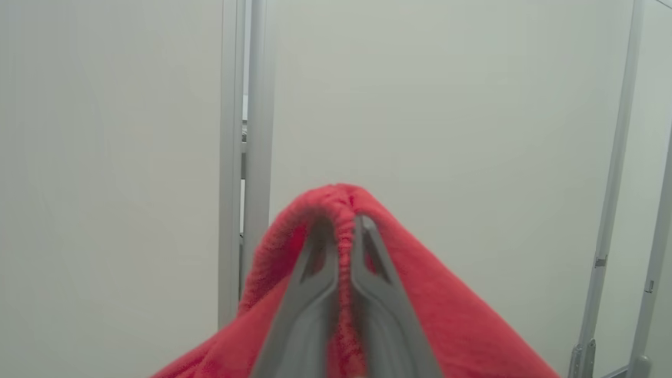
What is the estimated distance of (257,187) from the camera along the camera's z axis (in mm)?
559

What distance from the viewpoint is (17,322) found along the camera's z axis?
0.432 metres

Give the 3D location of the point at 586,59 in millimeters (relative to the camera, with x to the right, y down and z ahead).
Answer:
(605, -314, 880)

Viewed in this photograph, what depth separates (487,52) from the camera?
73.6 centimetres

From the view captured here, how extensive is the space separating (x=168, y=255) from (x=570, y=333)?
3.529 ft

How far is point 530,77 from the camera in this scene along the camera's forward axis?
2.625ft

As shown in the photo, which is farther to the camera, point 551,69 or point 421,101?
point 551,69

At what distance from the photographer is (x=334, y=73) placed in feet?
1.949

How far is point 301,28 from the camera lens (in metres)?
0.561

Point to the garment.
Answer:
(473, 336)

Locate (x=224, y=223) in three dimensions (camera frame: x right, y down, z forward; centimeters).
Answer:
(-15.8, 4.9, 54.8)

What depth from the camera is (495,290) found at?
84.1 cm

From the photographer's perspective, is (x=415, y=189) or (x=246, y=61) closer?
(x=246, y=61)

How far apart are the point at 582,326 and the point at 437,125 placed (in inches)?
31.53

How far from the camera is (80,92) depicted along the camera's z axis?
440mm

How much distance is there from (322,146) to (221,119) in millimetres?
158

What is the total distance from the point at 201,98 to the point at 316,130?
17.1 centimetres

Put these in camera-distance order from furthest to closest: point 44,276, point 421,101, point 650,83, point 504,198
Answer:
point 650,83 → point 504,198 → point 421,101 → point 44,276
